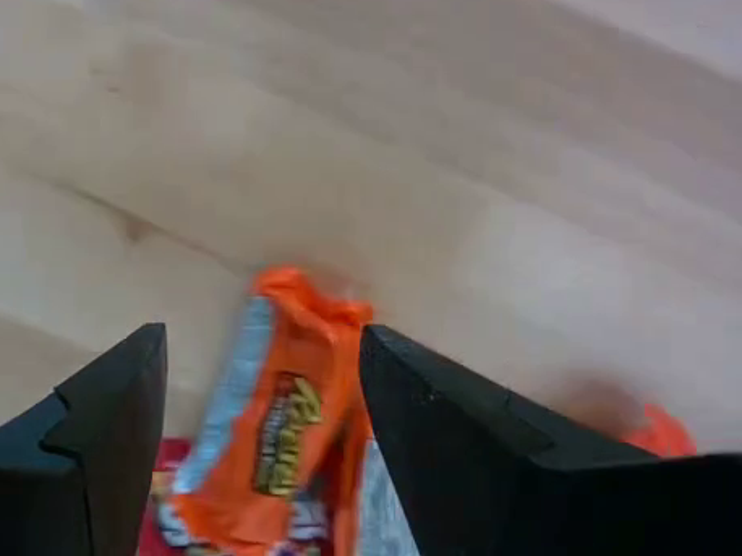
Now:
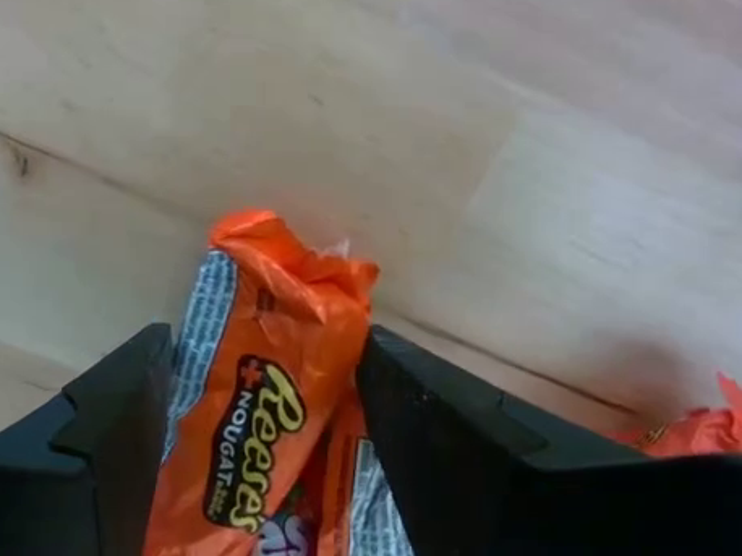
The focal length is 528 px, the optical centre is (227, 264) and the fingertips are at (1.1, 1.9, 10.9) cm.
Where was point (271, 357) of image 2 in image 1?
[298, 372]
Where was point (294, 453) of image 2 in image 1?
[317, 440]
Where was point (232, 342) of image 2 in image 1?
[270, 362]
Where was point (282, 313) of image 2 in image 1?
[306, 341]
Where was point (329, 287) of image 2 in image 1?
[340, 323]
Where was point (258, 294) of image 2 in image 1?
[289, 327]
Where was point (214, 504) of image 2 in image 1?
[259, 479]
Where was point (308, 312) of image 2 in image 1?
[325, 340]
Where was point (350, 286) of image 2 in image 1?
[355, 322]
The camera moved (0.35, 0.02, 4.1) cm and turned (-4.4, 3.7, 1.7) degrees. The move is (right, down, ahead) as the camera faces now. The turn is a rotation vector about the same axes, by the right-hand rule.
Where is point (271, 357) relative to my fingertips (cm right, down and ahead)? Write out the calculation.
Same point in image 1: (298, 372)
Lens distortion: small
Corrected for the turn = (298, 372) rotated by (4.4, -3.7, -1.7) degrees = (265, 328)
Shift in y = 328 - 357 = -29 px
Pixels from centre = 328 - 264 = 64 px
Depth = (focal length * move down - pixels from centre * move ahead) / shift = (528 * 0.02 - 64 * 4.1) / (-29) = (10.56 - 262.4) / (-29) = -251.84 / (-29) = 8.7 cm
Right of the camera = (x - centre x) * depth / focal length = (271 - 227) * 8.7 / 528 = 0.7 cm
Down from the camera = (y - centre y) * depth / focal length = (357 - 264) * 8.7 / 528 = 1.5 cm
From the fingertips = (right, down, depth) - fingertips = (0.7, 1.5, 8.7) - (1.1, 1.9, 10.9) = (-0.4, -0.4, -2.2) cm
Between the fingers? maybe
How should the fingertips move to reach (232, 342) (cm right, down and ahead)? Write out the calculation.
Same point in image 1: (270, 362)
Lens distortion: small
Corrected for the turn = (270, 362) rotated by (4.4, -3.7, -1.7) degrees = (238, 320)
Shift in y = 320 - 342 = -22 px
Pixels from centre = 320 - 264 = 56 px
Depth = (focal length * move down - pixels from centre * move ahead) / shift = (528 * 0.02 - 56 * 4.1) / (-22) = (10.56 - 229.6) / (-22) = -219.04 / (-22) = 10.0 cm
Right of the camera = (x - centre x) * depth / focal length = (232 - 227) * 10.0 / 528 = 0.1 cm
Down from the camera = (y - centre y) * depth / focal length = (342 - 264) * 10.0 / 528 = 1.5 cm
From the fingertips = (right, down, depth) - fingertips = (0.1, 1.5, 10.0) - (1.1, 1.9, 10.9) = (-1.0, -0.4, -0.9) cm
Between the fingers? yes
